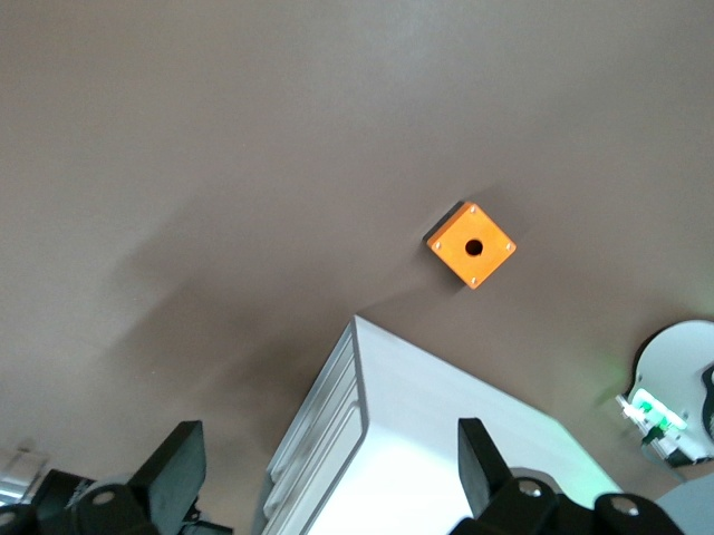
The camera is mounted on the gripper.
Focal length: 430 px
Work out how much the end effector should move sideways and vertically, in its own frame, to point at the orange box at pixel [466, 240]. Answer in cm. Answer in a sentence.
Move 14.2 cm right and 5.3 cm up.
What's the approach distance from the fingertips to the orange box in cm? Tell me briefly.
Still 35.7 cm.
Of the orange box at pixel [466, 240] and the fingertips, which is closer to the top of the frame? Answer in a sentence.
The orange box at pixel [466, 240] is nearer the top of the frame than the fingertips.
